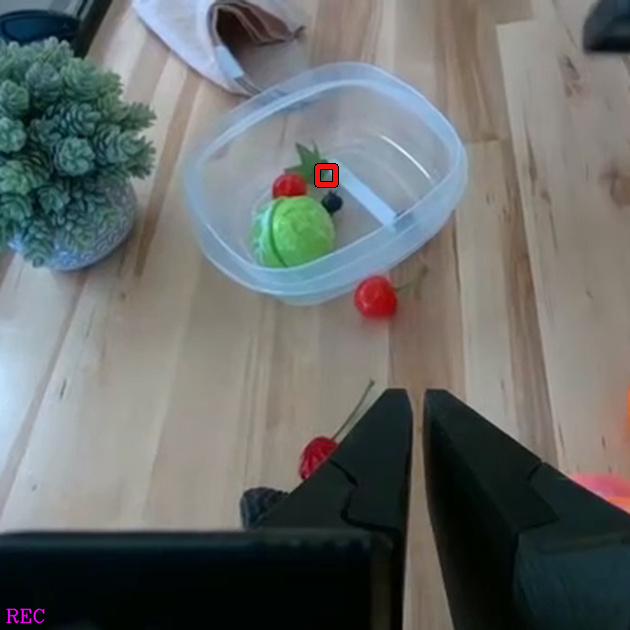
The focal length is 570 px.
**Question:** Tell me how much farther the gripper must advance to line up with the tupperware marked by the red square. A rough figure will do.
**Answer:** 0.34 meters

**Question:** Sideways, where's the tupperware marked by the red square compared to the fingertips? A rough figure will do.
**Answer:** 0.05 meters to the left

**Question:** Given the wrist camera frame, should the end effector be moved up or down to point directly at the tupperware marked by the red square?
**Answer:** up

